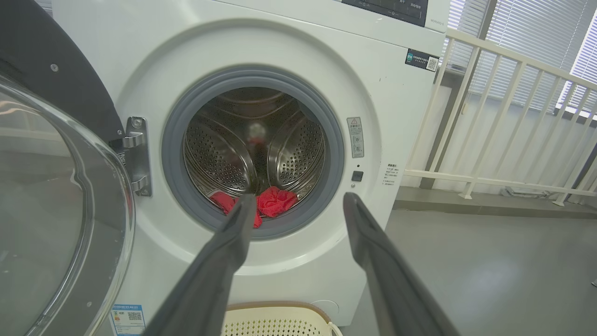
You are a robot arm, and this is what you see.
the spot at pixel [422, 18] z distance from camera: 0.370 metres
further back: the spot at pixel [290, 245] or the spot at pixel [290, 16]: the spot at pixel [290, 245]
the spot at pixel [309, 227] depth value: 0.480 metres
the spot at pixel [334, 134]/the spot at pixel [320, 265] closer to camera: the spot at pixel [334, 134]
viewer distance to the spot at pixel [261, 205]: 0.517 metres
